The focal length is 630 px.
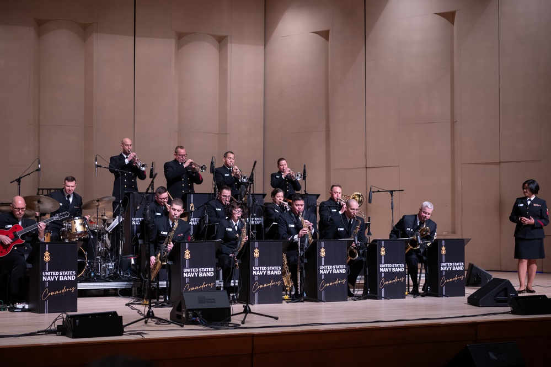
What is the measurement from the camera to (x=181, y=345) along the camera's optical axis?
15.2ft

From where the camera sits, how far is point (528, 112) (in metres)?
10.7

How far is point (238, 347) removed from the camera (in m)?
4.74

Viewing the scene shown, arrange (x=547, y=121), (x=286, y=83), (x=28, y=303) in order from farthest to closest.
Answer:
(x=286, y=83), (x=547, y=121), (x=28, y=303)

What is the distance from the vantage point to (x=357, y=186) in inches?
471

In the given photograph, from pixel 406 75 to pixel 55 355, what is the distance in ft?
29.1

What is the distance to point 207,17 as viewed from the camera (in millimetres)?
12594

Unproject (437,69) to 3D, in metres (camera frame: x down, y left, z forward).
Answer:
(-2.06, -2.93, 11.39)

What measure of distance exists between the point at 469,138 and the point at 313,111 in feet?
9.98

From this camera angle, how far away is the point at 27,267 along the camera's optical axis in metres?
6.99

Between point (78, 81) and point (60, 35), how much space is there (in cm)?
88

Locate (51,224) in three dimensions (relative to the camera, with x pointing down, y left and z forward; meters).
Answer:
(0.54, 2.95, 8.27)

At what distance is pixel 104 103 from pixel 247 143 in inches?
115

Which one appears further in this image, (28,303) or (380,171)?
(380,171)

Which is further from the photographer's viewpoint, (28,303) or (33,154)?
(33,154)

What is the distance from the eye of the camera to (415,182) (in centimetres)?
1146

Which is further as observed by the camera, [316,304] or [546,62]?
[546,62]

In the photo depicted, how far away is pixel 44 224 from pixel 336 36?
7.14 m

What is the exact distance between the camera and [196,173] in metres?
9.52

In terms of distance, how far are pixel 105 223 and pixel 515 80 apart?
23.7 feet

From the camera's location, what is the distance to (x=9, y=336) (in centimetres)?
476

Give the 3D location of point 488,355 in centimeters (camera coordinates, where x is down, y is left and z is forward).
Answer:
(131, -163, 479)

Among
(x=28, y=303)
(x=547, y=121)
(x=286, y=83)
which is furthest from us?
(x=286, y=83)
